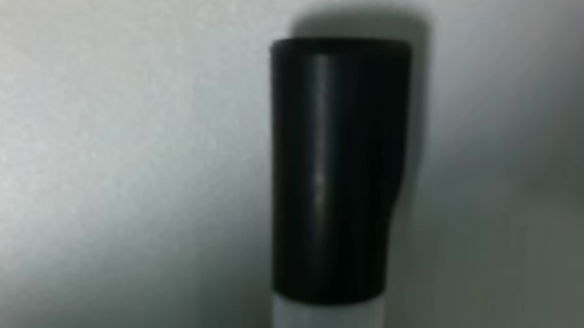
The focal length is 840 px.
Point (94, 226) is 0.0 inches above the table.
